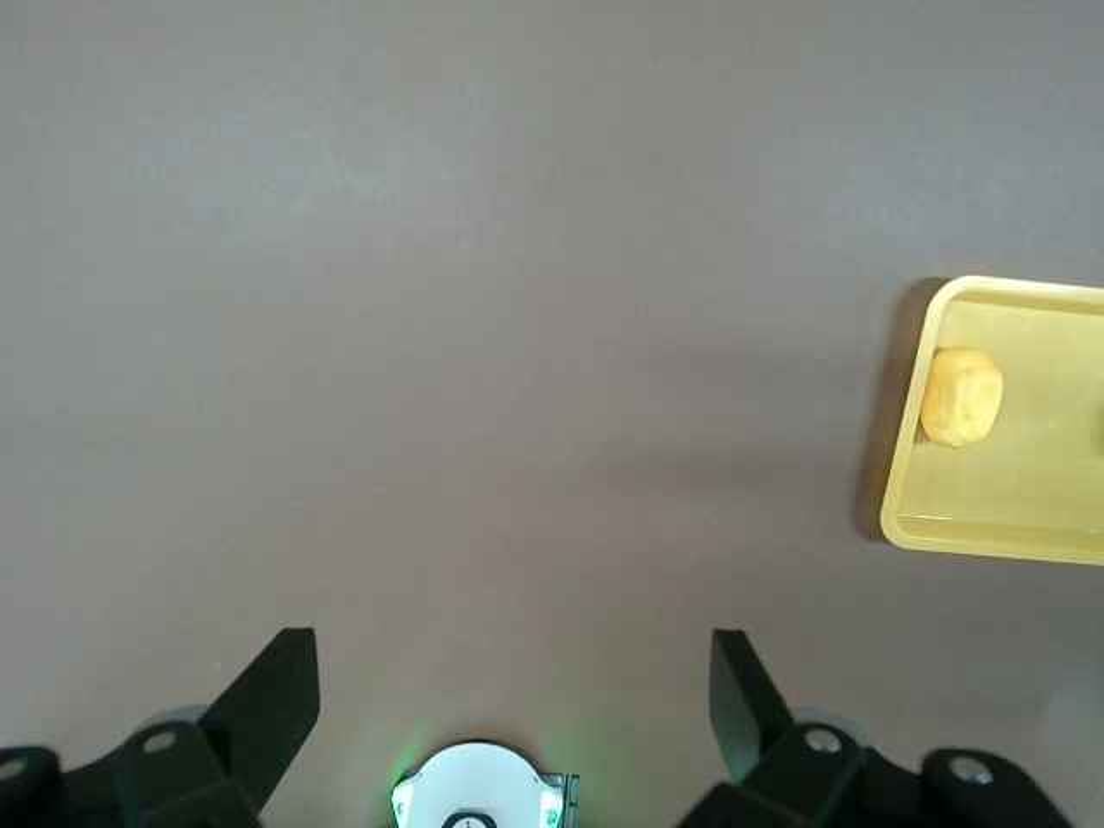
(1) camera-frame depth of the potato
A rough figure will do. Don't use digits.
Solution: twenty-three inches
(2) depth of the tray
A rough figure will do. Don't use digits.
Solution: twenty-six inches
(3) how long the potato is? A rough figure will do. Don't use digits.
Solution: four inches
